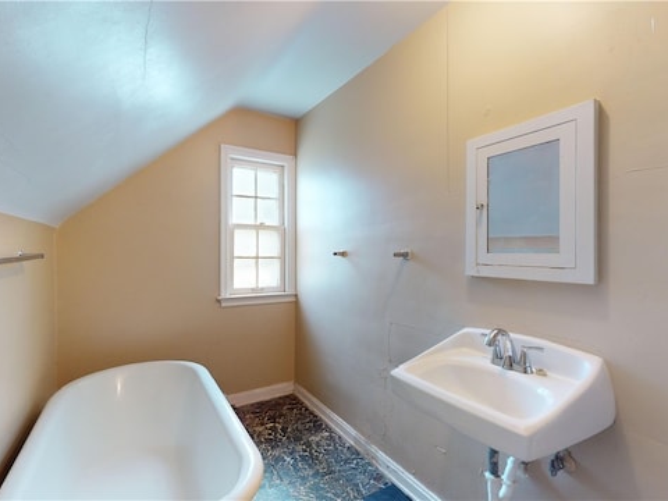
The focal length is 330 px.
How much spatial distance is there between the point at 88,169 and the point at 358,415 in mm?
2157

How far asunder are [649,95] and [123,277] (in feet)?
9.65

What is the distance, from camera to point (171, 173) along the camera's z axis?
8.29 feet

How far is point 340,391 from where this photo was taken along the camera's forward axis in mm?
2427

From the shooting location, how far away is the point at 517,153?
1.32m

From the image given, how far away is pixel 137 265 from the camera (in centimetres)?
243

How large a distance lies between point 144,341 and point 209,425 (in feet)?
3.56

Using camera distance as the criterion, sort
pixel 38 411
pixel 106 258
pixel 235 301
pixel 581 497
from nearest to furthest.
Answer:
pixel 581 497
pixel 38 411
pixel 106 258
pixel 235 301

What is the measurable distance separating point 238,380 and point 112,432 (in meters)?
1.01

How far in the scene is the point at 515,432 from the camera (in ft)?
2.96

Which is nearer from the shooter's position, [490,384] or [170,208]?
[490,384]

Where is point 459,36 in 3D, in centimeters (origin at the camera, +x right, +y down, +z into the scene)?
(59, -101, 156)

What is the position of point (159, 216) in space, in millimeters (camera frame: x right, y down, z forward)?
(-1364, -264, 2504)

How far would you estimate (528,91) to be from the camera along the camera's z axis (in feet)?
4.30

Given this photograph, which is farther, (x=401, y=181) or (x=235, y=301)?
(x=235, y=301)

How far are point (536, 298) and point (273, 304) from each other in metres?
2.17

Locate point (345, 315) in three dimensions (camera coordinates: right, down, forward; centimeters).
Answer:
(8, 47, 237)

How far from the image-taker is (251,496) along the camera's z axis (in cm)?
106

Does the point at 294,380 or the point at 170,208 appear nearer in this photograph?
the point at 170,208

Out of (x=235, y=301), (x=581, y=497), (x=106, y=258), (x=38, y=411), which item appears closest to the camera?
(x=581, y=497)

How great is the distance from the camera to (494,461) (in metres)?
1.24

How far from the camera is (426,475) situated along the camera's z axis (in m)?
1.72

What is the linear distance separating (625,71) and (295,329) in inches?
106
